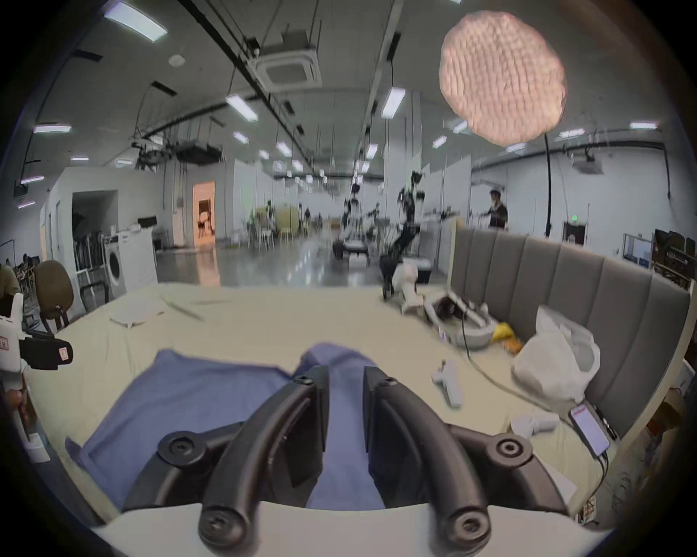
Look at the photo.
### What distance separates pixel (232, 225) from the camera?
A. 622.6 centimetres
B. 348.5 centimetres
A. 622.6 centimetres

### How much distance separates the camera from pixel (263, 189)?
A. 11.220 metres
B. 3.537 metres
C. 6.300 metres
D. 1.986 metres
C. 6.300 metres

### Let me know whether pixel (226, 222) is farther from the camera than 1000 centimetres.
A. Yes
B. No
B. No

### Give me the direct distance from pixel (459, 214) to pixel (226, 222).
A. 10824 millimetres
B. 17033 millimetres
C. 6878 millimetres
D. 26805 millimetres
C. 6878 millimetres

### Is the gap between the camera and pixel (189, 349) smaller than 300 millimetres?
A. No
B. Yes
A. No

